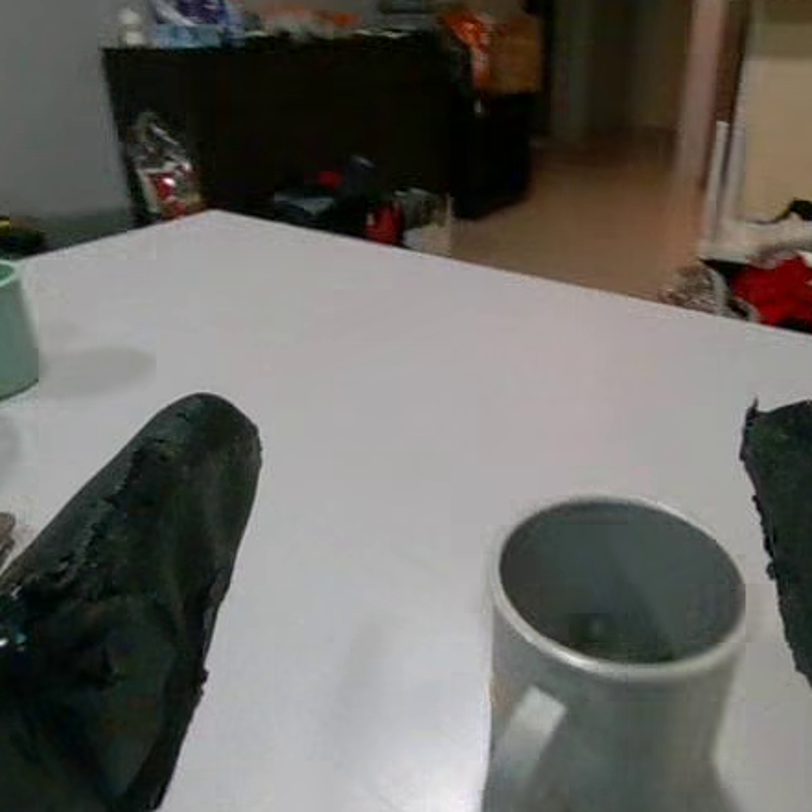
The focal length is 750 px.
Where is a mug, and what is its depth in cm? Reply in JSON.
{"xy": [621, 615], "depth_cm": 27.1}
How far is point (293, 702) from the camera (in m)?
0.286
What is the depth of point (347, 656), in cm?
30.6
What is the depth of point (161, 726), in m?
0.070
